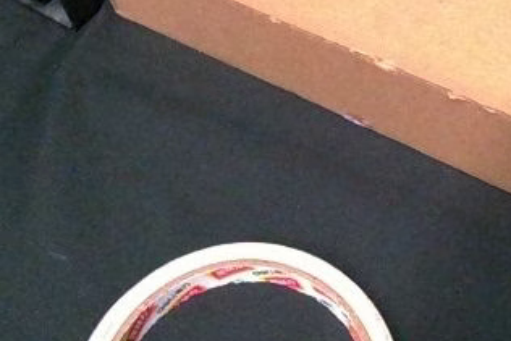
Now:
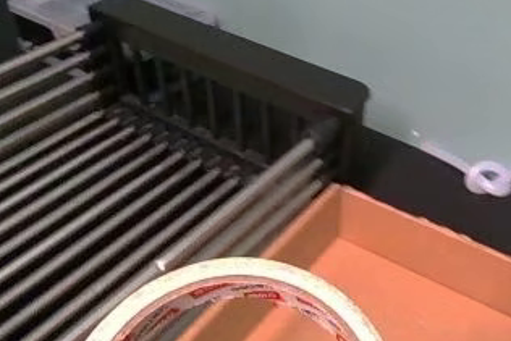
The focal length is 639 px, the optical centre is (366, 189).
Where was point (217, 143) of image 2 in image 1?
out of view
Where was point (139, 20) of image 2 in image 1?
out of view
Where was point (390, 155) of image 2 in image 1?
out of view
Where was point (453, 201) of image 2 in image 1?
out of view
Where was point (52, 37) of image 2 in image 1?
out of view
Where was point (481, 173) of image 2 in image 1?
out of view
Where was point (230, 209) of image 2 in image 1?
out of view
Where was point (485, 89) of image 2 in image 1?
out of view
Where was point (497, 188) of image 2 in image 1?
out of view
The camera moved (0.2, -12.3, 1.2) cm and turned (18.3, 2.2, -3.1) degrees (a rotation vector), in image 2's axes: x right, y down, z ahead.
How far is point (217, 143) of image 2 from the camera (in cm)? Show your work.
In image 1: out of view, so can't triangulate
Estimated depth ≈ 42.3 cm
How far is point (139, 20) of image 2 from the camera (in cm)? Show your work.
In image 1: out of view, so can't triangulate
Estimated depth ≈ 41.3 cm
